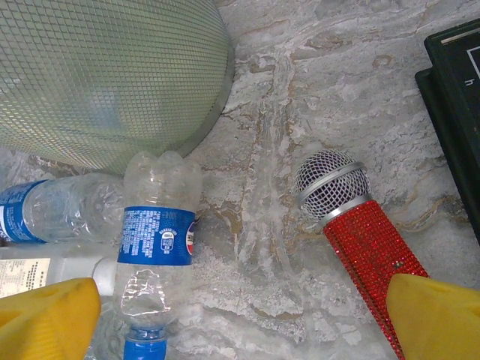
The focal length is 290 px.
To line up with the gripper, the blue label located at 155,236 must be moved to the right in this image.
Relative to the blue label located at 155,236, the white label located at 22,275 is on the left in the image.
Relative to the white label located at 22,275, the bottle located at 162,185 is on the right in the image.
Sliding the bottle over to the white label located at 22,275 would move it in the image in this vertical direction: down.
